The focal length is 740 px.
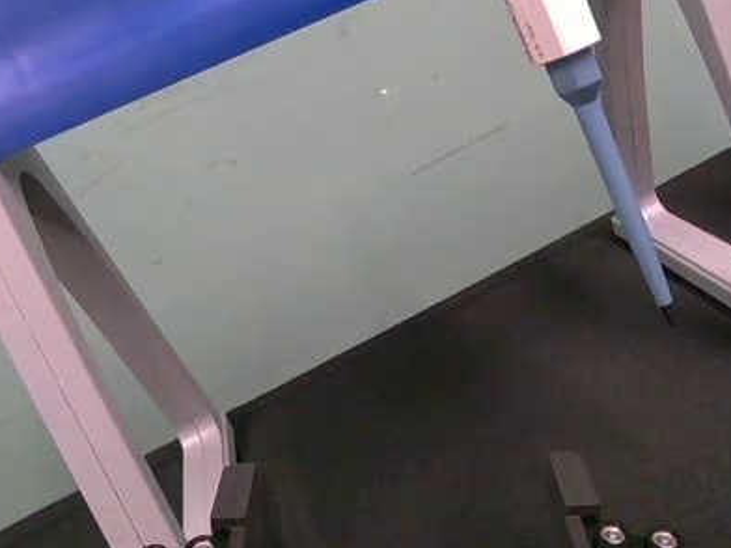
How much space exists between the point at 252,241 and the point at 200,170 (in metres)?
0.083

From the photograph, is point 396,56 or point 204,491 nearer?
point 204,491

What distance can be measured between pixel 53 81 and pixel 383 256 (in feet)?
1.623

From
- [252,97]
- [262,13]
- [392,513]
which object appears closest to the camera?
[262,13]

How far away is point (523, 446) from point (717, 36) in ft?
0.603

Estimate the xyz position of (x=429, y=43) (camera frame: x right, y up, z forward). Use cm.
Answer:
(5.9, 21.2, 66.4)

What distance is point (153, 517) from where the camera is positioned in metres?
0.288

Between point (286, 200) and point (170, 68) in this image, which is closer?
point (170, 68)

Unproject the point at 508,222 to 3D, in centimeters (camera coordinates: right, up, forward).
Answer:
(14.4, 5.3, 74.5)

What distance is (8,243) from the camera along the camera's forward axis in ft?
0.867

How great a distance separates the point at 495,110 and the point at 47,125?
0.510m

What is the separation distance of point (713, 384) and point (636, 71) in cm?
14.4

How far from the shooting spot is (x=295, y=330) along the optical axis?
0.743 metres

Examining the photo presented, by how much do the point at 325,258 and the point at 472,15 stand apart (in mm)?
268

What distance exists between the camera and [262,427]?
41.4 cm

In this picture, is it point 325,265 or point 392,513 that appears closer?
point 392,513

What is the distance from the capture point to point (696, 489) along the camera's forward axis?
27.1cm

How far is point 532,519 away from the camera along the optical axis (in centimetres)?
29.3

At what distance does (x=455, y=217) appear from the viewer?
73.4cm

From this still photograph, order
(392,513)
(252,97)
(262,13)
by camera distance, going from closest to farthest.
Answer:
(262,13), (392,513), (252,97)

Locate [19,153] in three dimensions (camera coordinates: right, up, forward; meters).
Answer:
(-0.127, 0.044, 0.270)

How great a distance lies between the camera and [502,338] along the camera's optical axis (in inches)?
15.34

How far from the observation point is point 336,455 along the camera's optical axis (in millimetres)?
373
